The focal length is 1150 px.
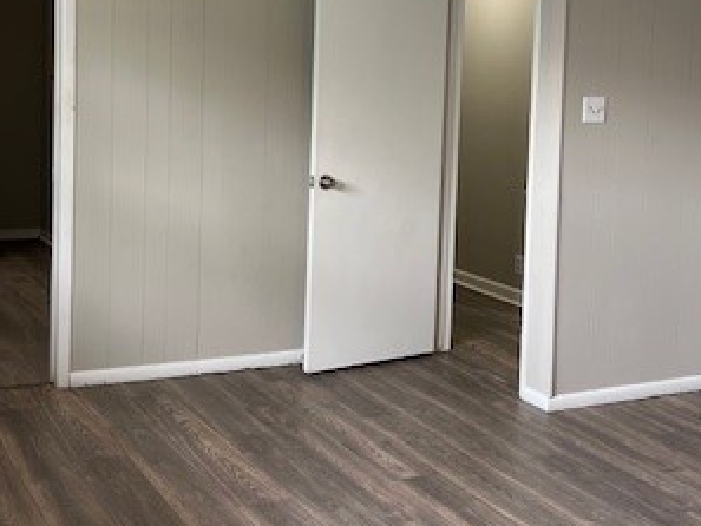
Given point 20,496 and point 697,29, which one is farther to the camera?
point 697,29

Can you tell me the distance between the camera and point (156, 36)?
4862 millimetres

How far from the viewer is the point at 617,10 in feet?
15.2

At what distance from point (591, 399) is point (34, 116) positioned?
521 centimetres

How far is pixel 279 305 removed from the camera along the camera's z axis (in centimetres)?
537

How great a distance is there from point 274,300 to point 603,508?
2.03 meters

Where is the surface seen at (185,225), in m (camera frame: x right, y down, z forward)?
(-0.72, -0.17, 5.08)

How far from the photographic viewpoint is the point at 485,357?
5610mm

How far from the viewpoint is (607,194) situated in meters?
4.77

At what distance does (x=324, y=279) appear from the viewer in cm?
521

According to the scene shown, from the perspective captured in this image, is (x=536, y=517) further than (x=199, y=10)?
No

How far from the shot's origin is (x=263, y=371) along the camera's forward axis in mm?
5301

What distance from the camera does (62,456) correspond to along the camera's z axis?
4.18m

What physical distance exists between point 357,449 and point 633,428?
1.14 m

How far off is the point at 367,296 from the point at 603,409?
1.19 meters

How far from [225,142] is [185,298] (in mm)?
707

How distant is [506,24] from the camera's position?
6.68 m

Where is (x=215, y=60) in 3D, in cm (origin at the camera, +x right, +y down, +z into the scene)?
(-59, -89, 501)

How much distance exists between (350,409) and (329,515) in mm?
1077

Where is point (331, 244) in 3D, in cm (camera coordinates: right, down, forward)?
(-8, -9, 521)

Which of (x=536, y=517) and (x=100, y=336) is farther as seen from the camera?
(x=100, y=336)

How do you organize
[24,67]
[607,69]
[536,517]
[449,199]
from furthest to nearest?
[24,67] > [449,199] > [607,69] > [536,517]

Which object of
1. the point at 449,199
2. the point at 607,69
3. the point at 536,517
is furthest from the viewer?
the point at 449,199
